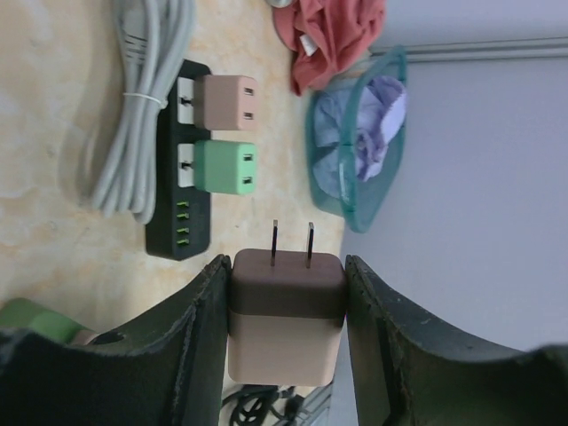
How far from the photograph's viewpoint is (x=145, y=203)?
10.22 inches

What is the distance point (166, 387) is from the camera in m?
0.064

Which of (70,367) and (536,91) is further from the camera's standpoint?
(536,91)

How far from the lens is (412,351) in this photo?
0.065 meters

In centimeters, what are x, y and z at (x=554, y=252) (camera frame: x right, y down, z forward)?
(50.4, 7.4, 70.2)

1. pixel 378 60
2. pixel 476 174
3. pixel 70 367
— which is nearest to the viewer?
pixel 70 367

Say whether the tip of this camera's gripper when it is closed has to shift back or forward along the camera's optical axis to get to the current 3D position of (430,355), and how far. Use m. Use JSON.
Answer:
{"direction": "back", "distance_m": 0.092}

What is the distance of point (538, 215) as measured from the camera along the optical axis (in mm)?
718

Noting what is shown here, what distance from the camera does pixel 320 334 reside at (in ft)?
0.437

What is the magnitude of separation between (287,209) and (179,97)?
28.4 centimetres

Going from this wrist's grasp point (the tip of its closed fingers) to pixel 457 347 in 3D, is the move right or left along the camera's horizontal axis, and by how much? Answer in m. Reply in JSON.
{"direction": "right", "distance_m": 0.027}

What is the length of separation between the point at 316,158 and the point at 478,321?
18.75 inches

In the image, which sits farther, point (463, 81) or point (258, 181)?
point (463, 81)

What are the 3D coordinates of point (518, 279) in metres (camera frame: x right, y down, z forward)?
(0.450, 0.127, 0.724)

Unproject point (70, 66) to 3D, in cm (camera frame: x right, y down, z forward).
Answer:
(-13.5, -9.3, 24.2)

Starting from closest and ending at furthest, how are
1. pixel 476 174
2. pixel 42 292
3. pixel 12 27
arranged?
pixel 12 27, pixel 42 292, pixel 476 174

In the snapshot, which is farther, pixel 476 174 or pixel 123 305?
pixel 476 174

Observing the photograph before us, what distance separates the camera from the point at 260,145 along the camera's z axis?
46.0 cm

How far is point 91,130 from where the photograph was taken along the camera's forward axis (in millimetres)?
261

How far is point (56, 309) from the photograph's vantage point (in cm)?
25.5

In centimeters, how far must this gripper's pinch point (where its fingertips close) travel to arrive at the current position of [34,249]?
17.9

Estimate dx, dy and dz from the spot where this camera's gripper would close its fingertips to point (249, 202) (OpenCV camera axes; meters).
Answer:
(-0.042, -0.032, 0.308)

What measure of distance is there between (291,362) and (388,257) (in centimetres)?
73.0

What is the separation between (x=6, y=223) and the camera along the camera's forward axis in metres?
0.221

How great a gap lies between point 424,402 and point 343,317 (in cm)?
7.2

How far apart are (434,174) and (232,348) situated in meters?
0.759

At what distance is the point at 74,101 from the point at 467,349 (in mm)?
266
